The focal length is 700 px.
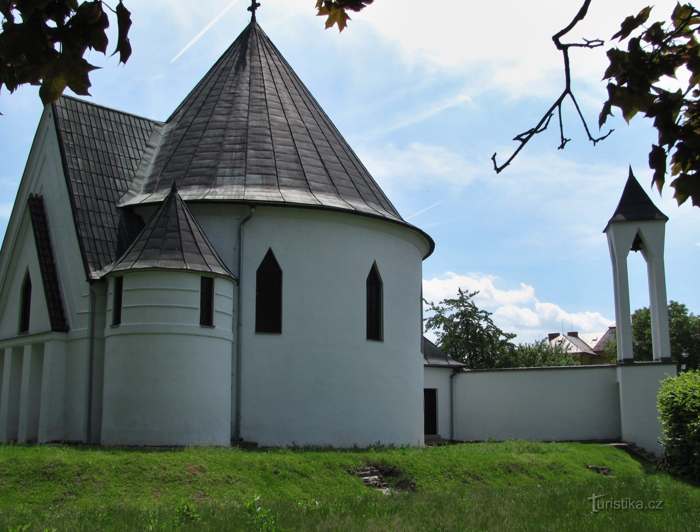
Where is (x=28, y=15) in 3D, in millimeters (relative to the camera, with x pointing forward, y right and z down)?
(3517, -1623, -1267)

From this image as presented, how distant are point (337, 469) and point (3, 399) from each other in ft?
35.8

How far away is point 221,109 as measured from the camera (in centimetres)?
2290

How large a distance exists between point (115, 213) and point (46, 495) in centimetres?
1055

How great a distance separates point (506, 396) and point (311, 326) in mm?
10589

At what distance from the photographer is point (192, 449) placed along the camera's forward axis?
588 inches

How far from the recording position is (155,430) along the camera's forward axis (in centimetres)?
1609

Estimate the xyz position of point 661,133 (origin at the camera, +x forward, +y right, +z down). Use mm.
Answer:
(4353, 1911, -811)

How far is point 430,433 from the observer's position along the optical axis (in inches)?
1087

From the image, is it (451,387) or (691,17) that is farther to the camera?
(451,387)

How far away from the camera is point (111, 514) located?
952 cm

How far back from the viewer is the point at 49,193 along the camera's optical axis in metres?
21.1

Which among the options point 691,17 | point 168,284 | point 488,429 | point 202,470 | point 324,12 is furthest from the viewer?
point 488,429

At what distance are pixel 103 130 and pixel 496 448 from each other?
611 inches

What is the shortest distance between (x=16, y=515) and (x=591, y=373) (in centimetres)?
2051

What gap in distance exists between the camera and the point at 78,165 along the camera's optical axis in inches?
815

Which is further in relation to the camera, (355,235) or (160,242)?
(355,235)

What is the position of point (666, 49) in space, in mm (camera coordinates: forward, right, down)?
(4561, 2033, -1391)

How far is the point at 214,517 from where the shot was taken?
9446 mm

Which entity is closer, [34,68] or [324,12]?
[34,68]

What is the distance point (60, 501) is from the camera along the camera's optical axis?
11.2m

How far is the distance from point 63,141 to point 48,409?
8.09 meters

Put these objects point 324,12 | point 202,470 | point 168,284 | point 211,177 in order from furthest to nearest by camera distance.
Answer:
point 211,177 > point 168,284 > point 202,470 > point 324,12
